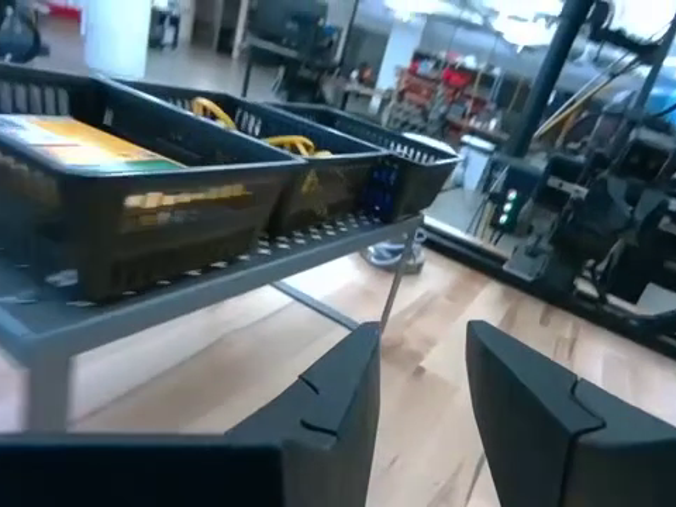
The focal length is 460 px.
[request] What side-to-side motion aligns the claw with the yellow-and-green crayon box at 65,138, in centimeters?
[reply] left: 16.9 cm
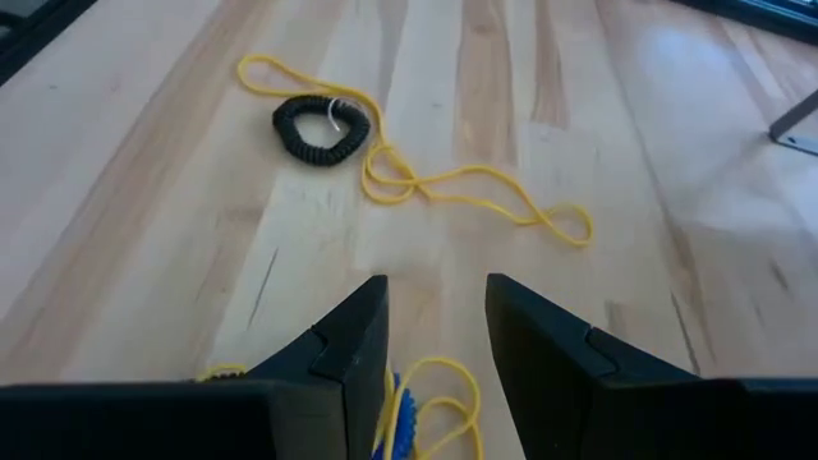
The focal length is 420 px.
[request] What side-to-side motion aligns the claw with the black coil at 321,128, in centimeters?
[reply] left: 5.9 cm
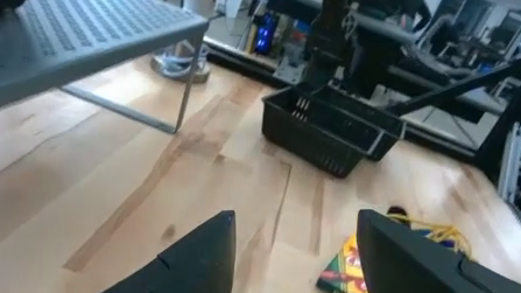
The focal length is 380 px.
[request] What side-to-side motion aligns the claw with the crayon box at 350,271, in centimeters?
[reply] right: 6.1 cm
